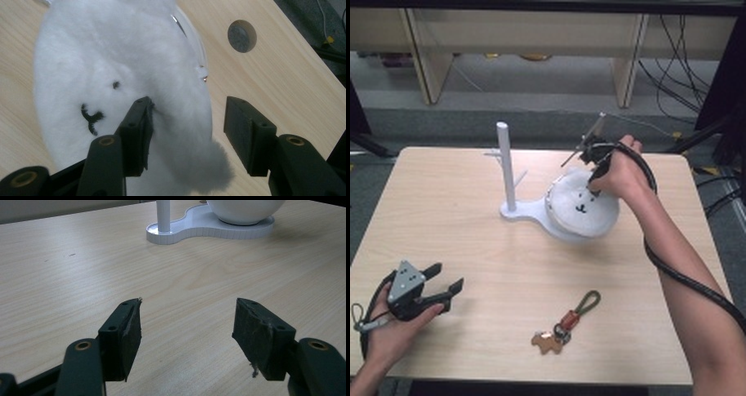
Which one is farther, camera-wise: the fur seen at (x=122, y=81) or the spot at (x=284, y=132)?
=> From the camera's viewpoint, the farther of the fur seen at (x=122, y=81) and the spot at (x=284, y=132) is the spot at (x=284, y=132).
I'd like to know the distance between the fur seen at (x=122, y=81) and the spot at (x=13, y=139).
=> The real-world distance between the fur seen at (x=122, y=81) and the spot at (x=13, y=139) is approximately 17.9 centimeters.
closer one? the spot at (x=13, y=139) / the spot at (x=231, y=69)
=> In the depth comparison of the spot at (x=13, y=139) and the spot at (x=231, y=69), the closer one is the spot at (x=13, y=139).
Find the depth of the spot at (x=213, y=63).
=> The distance between the camera and the spot at (x=213, y=63) comes out to 25.2 centimeters.
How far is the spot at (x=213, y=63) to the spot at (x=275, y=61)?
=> As the crow flies, the spot at (x=213, y=63) to the spot at (x=275, y=61) is 10.9 centimeters.
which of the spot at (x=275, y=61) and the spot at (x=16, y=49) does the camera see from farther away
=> Of the spot at (x=275, y=61) and the spot at (x=16, y=49), the more distant from the viewpoint is the spot at (x=275, y=61).
